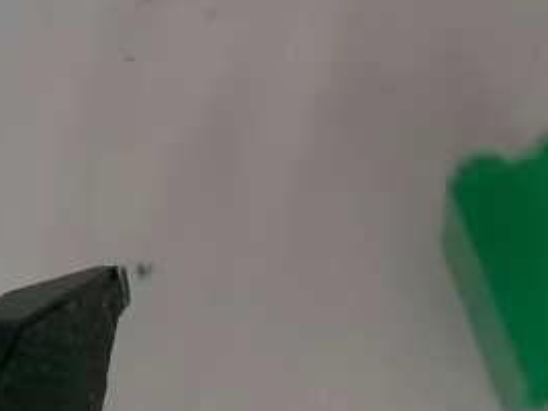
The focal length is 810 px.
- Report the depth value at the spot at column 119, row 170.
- about 7.7 inches
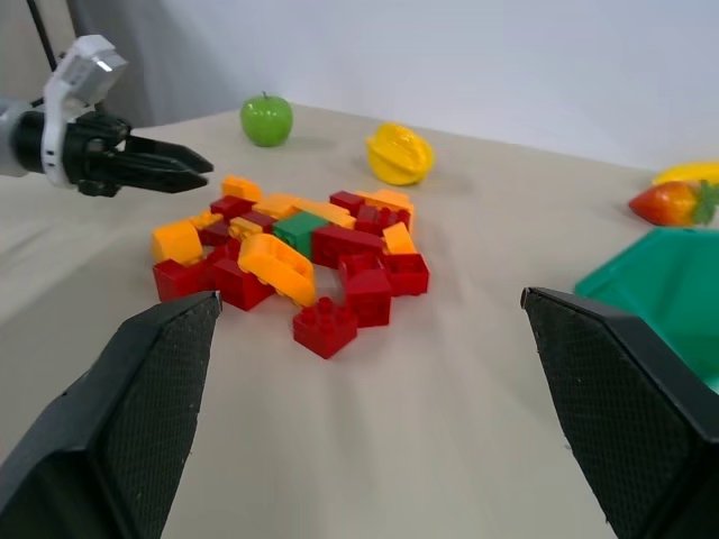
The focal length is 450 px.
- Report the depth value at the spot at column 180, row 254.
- about 13.9 inches
